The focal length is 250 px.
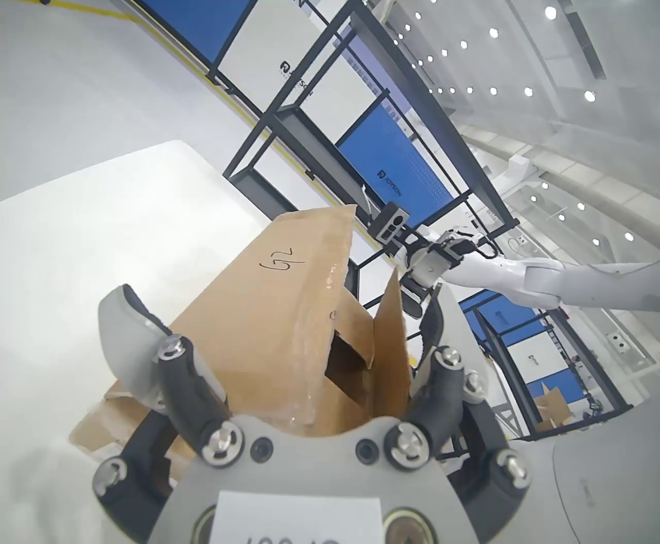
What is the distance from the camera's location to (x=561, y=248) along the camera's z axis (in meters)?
4.116

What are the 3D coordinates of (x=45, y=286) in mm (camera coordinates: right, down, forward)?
(-298, 11, 252)

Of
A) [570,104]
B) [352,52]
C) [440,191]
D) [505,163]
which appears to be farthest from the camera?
[505,163]

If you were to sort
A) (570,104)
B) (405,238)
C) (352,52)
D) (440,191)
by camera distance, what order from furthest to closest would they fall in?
(570,104)
(440,191)
(352,52)
(405,238)

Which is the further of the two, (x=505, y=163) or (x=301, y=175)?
(x=505, y=163)

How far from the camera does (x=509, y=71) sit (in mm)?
4057

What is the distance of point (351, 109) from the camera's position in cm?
245.4

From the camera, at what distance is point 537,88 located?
12.700 ft

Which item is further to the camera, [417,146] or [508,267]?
[417,146]

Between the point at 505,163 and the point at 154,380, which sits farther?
the point at 505,163

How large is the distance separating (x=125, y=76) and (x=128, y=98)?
0.889 ft

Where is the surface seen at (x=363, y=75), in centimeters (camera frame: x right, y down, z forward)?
(45.9, -192.9, 229.3)

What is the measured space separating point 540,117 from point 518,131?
0.398 m

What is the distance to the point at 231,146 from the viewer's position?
2024 millimetres

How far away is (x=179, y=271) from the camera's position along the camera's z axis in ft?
1.281

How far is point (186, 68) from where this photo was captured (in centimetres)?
223.6

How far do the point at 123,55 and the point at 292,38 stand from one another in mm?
1408

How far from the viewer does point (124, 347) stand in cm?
7.9

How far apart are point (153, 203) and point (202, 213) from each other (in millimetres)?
94

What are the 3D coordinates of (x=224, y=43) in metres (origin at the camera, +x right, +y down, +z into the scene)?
(-0.876, -2.244, 2.237)

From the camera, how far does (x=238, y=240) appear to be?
1.760ft

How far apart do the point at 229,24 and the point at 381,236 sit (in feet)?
9.845

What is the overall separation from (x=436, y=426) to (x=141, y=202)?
1.644 feet
